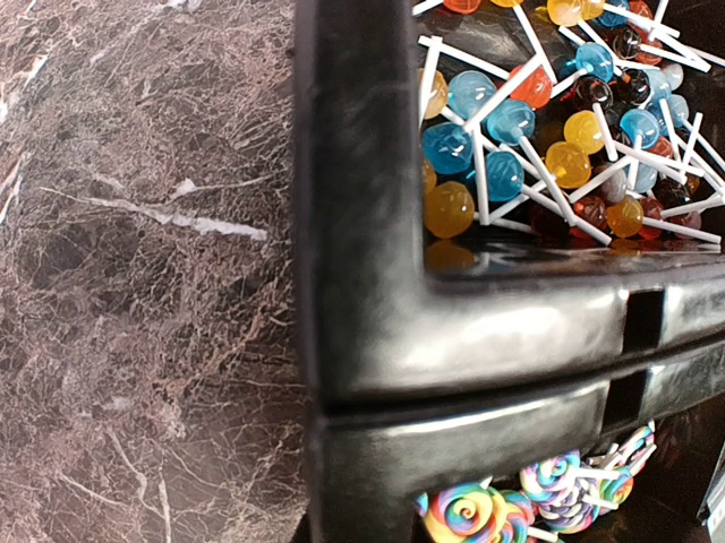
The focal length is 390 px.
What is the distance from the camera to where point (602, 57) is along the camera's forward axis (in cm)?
9.8

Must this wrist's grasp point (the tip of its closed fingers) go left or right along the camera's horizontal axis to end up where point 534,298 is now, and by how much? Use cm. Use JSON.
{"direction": "right", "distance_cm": 1.8}

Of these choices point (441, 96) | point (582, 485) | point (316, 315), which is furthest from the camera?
point (582, 485)

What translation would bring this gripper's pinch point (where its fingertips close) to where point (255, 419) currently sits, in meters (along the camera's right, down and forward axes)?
(-0.044, 0.008, 0.061)

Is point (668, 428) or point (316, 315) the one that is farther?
point (668, 428)

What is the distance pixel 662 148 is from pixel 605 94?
0.111ft

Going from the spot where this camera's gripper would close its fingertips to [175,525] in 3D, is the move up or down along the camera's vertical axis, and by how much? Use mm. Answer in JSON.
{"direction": "down", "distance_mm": 66}

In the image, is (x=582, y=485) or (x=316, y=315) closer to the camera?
(x=316, y=315)

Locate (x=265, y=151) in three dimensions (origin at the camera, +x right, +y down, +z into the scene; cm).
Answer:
(-3.7, -5.3, 15.9)

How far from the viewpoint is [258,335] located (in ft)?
0.510

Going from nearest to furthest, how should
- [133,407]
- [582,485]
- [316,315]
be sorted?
[316,315]
[582,485]
[133,407]

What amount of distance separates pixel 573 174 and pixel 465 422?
92 millimetres

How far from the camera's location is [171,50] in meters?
0.153

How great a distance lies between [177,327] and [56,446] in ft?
0.308

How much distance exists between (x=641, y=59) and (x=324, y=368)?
0.156 m

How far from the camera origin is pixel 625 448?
124 mm

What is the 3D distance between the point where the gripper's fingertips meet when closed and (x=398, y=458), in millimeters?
62

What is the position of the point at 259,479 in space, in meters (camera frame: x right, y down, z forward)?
(-0.041, 0.091, 0.152)

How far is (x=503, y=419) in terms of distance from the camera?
0.042 meters

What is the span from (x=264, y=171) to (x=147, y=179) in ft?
0.172

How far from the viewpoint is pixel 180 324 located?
15.0 cm

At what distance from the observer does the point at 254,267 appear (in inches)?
6.15

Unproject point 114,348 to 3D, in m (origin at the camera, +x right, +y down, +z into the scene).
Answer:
(-0.103, 0.033, 0.145)

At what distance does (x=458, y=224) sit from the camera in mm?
98

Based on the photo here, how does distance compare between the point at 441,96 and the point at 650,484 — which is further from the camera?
the point at 650,484

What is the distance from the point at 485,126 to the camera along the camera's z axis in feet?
0.330
